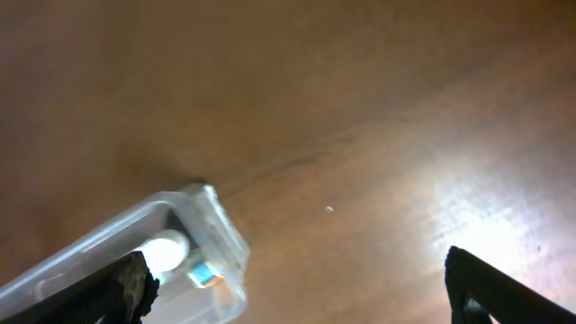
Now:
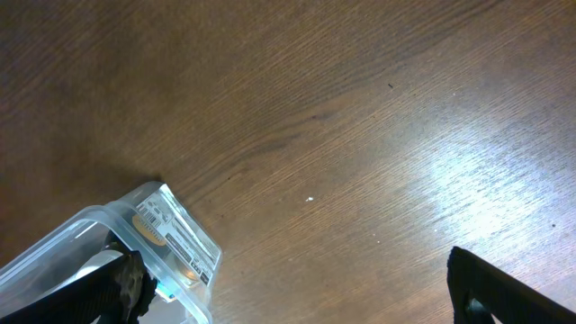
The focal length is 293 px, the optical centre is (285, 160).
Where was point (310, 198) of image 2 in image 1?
[330, 209]
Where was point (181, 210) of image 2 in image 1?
[220, 209]
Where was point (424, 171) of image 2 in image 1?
[427, 191]
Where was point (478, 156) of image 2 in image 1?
[473, 182]
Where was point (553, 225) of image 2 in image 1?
[539, 248]
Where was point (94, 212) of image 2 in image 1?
[165, 196]
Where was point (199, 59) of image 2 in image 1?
[250, 86]
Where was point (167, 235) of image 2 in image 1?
[213, 226]
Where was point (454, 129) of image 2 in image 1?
[453, 158]
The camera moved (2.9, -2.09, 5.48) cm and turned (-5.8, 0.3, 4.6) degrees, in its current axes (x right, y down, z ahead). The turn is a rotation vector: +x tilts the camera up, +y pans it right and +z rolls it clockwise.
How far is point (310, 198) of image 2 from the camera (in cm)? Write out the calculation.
Match in image 1: (330, 209)
Lens distortion: small
With the camera's turn undone = (330, 209) rotated by (5.8, -0.3, -4.6) degrees = (331, 175)
Disparity in y = 175 - 198 = -23 px
Pixels from centre = 175 - 160 = 15 px
Depth = (focal length · move down - pixels from centre · move ahead) / disparity = (293 · (-2.09) - 15 · 5.48) / (-23) = (-612.37 - 82.2) / (-23) = -694.57 / (-23) = 30.2 cm
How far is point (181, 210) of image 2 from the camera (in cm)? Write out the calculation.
Match in image 1: (220, 209)
Lens distortion: small
With the camera's turn undone = (220, 209) rotated by (5.8, -0.3, -4.6) degrees = (222, 184)
Disparity in x = 222 - 181 = 41 px
Pixels from centre = 222 - 285 = -63 px
Depth = (focal length · move right - pixels from centre · move ahead) / disparity = (293 · 2.9 - (-63) · 5.48) / 41 = (849.7 - (-345.24)) / 41 = 1194.94 / 41 = 29.1 cm
